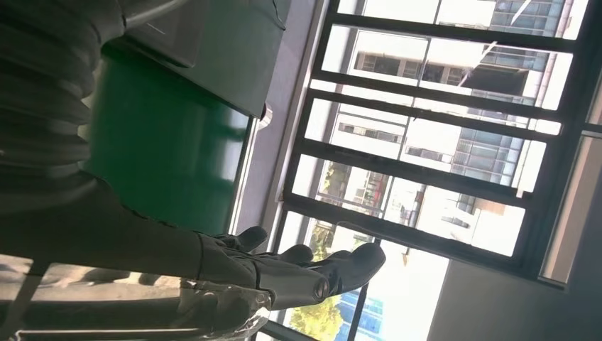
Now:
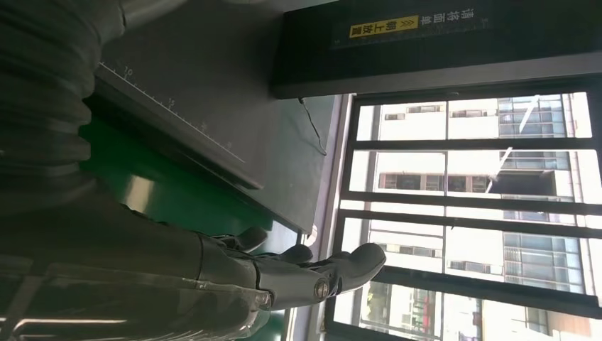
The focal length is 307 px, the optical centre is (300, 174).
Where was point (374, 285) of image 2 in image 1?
[336, 165]
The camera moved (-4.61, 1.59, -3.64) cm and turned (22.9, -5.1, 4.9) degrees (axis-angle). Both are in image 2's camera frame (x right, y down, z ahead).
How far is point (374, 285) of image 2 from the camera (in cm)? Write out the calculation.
In image 1: (336, 165)
Lens distortion: small
With the camera's turn undone = (336, 165) rotated by (-22.9, 5.1, -4.9) degrees = (373, 289)
Disparity in y = 289 - 285 = 4 px, too small to triangulate
Depth ≈ 262.8 cm
